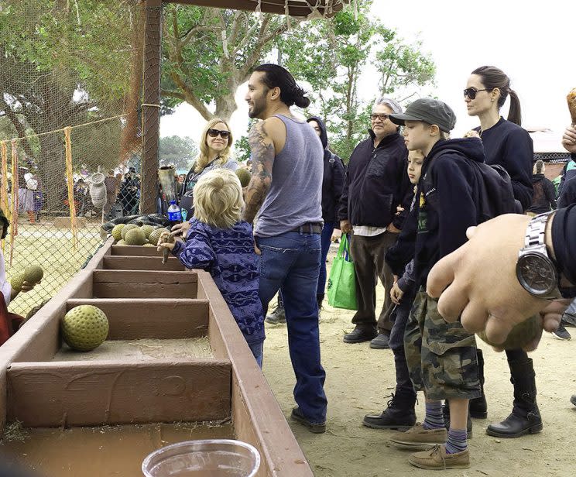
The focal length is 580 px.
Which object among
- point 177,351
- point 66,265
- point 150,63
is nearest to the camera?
point 177,351

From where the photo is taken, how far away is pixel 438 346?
9.66ft

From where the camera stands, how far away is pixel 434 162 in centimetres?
294

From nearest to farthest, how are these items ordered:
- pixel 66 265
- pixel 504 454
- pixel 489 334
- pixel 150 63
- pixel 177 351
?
pixel 489 334, pixel 177 351, pixel 504 454, pixel 150 63, pixel 66 265

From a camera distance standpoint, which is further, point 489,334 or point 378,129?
point 378,129

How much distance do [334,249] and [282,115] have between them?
34.1 ft

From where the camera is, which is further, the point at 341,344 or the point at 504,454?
the point at 341,344

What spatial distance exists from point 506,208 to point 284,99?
59.7 inches

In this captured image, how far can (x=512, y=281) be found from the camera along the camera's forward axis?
47.7 inches

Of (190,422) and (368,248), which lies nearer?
(190,422)

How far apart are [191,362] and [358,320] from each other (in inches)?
176

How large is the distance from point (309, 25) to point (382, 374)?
609 inches

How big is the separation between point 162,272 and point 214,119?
195cm

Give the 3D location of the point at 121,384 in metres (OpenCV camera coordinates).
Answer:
(-0.48, 0.42, 1.67)

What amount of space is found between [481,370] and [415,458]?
2.64ft

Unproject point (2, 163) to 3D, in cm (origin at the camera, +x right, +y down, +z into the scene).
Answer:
(-498, -132, 1017)

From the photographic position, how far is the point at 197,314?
2.61 m

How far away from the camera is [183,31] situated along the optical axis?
1522 cm

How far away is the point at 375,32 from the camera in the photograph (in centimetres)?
1941

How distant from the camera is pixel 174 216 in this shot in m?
5.34

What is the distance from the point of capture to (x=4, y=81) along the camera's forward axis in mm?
12383

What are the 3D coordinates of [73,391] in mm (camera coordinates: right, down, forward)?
(-603, 429, 1636)

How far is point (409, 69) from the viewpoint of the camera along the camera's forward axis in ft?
72.0
